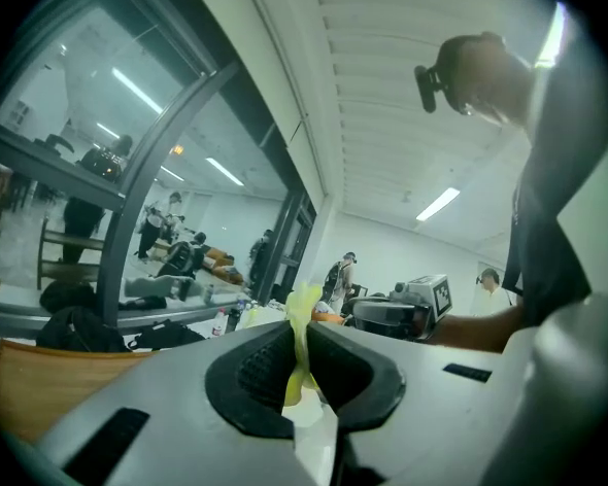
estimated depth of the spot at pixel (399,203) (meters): 2.97
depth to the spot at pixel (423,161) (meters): 1.79
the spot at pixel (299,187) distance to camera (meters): 2.17
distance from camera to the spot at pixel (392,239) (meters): 3.65
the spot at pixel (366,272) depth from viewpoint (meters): 3.57
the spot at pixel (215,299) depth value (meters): 1.52
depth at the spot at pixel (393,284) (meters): 3.40
